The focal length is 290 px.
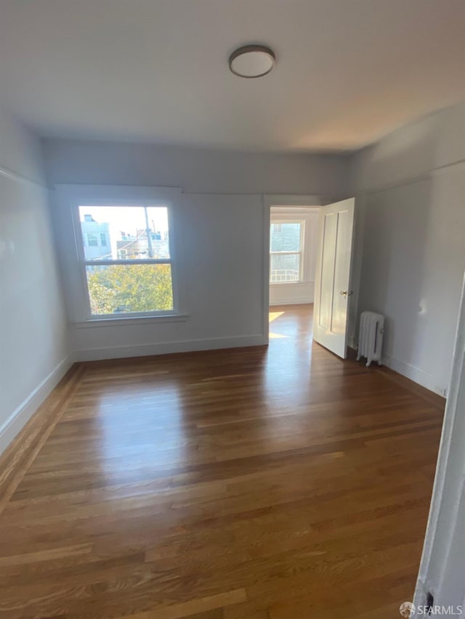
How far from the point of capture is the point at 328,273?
13.1 ft

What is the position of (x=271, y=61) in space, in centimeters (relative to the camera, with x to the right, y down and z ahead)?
(24, -154, 177)

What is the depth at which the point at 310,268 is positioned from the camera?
7.29 meters

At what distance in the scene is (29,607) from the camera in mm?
1214

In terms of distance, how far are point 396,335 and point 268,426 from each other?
6.55 feet

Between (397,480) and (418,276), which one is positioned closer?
(397,480)

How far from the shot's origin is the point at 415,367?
3.11 m

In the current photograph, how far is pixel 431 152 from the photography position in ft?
9.03

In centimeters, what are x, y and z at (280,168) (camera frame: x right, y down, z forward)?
(64, -189, 382)

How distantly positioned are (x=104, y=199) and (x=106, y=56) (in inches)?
72.8

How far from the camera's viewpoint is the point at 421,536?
1.47m

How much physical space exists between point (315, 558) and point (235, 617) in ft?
1.49

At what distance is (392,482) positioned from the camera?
182cm

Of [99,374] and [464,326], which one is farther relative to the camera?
[99,374]

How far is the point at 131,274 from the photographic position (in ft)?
12.2

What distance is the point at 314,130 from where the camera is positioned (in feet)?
9.74

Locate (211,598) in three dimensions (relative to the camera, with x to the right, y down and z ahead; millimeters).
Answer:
(-93, 1252, 1235)

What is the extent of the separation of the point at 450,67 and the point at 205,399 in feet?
10.4

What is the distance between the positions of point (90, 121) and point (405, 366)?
4.15 m

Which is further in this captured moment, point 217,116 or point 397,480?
point 217,116

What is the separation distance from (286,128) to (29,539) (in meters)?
3.70

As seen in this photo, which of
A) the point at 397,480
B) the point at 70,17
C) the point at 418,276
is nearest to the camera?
the point at 70,17

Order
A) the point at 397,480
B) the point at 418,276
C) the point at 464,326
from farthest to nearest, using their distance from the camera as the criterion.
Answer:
the point at 418,276, the point at 397,480, the point at 464,326
